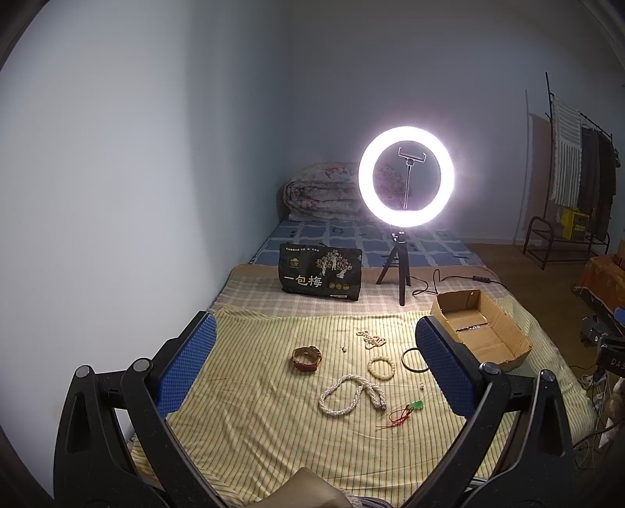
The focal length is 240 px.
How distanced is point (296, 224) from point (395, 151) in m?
0.884

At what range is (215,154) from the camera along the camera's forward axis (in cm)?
63.6

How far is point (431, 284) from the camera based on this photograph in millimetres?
712

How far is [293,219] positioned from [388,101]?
1154 mm

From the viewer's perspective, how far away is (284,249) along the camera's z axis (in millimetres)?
686

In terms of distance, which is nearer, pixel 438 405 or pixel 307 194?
pixel 438 405

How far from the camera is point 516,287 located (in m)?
1.179

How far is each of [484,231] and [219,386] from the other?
2.339 m

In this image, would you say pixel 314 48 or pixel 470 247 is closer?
pixel 314 48

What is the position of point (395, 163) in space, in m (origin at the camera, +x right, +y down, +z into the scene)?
(0.207, -0.207, 0.556)

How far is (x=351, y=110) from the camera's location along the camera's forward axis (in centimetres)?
155.9

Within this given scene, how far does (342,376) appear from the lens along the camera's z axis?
42.2 cm

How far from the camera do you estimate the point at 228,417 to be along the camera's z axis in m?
0.323

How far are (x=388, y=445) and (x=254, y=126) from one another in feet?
3.608

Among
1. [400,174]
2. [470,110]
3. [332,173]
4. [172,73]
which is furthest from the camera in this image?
[470,110]

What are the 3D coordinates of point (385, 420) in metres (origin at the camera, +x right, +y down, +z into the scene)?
(0.124, 0.297, 0.319)

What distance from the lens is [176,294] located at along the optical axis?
49.1 centimetres

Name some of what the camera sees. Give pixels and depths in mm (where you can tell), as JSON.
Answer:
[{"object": "small bead string", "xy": [370, 338]}, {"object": "cream bead bracelet", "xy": [381, 367]}, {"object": "thick pearl rope necklace", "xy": [351, 394]}, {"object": "brown watch", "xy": [307, 359], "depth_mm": 465}, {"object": "tripod", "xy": [402, 268], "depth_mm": 641}, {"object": "yellow striped cloth", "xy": [241, 390], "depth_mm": 382}]
